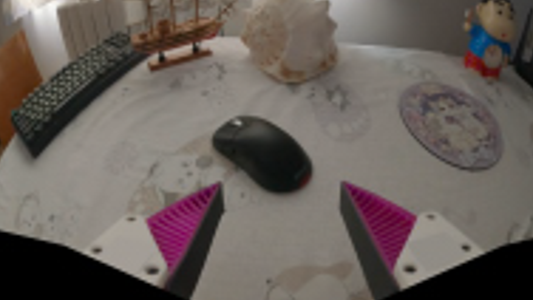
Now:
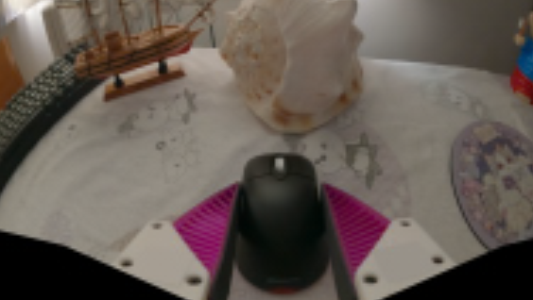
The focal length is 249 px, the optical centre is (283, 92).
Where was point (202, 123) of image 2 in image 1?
[232, 79]
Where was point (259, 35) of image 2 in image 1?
[270, 23]
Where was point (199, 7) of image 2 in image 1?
[224, 5]
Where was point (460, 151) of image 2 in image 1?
[407, 97]
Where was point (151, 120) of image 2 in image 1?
[194, 79]
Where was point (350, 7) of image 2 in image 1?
[325, 4]
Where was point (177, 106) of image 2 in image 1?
[211, 71]
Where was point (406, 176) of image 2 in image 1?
[367, 107]
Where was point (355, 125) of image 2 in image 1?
[332, 80]
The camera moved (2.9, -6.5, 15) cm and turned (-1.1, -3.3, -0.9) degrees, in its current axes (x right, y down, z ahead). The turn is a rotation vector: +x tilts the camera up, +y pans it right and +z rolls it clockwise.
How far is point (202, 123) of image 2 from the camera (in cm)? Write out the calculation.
In image 1: (232, 79)
Lens distortion: small
Corrected for the turn = (232, 79) rotated by (1.1, 3.3, 0.9) degrees = (247, 74)
Disparity in y = 74 - 123 = -49 px
Pixels from centre = 74 - 92 = -18 px
Depth = (focal length * move down - pixels from centre * move ahead) / disparity = (249 * (-6.5) - (-18) * 15) / (-49) = (-1618.5 - (-270)) / (-49) = -1348.5 / (-49) = 27.5 cm
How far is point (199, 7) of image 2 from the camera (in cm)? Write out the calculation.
In image 1: (224, 5)
Lens distortion: too large to triangulate
Depth ~ 32.4 cm
